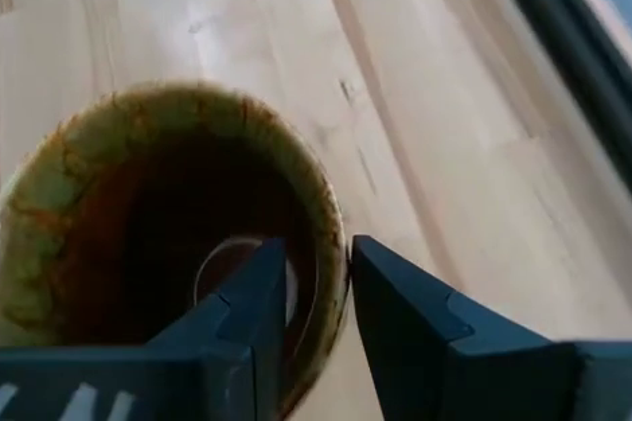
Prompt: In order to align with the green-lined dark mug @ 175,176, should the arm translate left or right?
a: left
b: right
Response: a

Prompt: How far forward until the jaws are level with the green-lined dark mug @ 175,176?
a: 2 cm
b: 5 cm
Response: b

